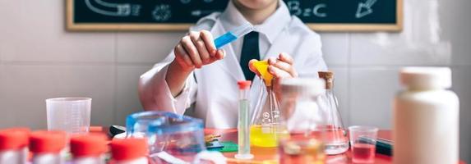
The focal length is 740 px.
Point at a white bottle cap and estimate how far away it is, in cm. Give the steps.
Position in the image: (426, 77)
Edge pixels: (400, 77), (450, 78)
Size in the image = √((450 - 400)² + (78 - 77)²) = 50 px
Actual size ≈ 5.7 cm
Distance = focal length · actual size / size in the image = 740 · 5.7 / 50 = 84.4 cm
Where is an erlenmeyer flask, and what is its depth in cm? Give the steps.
Position in the image: (265, 112)
Edge pixels: (265, 61), (266, 146)
Size in the image = √((266 - 265)² + (146 - 61)²) = 85 px
Actual size ≈ 12.4 cm
Distance = focal length · actual size / size in the image = 740 · 12.4 / 85 = 108.0 cm
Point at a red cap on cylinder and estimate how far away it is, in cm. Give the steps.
Position in the image: (88, 145)
Edge pixels: (71, 147), (107, 143)
Size in the image = √((107 - 71)² + (147 - 143)²) = 36 px
Actual size ≈ 3.9 cm
Distance = focal length · actual size / size in the image = 740 · 3.9 / 36 = 80.2 cm
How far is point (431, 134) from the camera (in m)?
0.845
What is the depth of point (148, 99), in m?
1.356
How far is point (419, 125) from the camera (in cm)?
84.4
